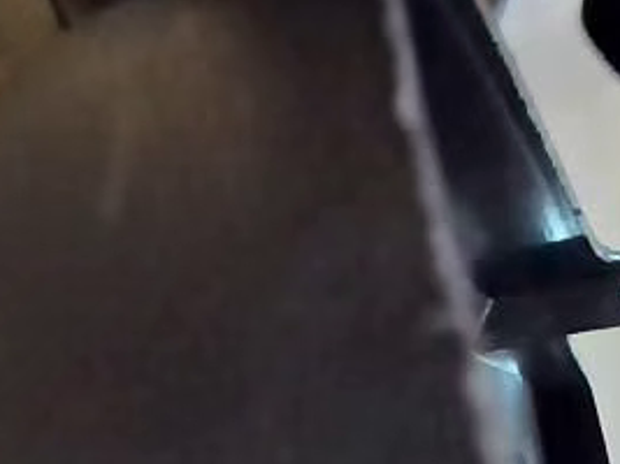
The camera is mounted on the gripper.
Which is closer: the surface at 435,293, the surface at 444,154?
The surface at 435,293.
Where along the depth axis is the surface at 119,358, counting from the camera? Answer in millimeters.
63 millimetres.
From where this photo was taken, how far away is the surface at 449,100? Answer in millimeters.
89 millimetres.
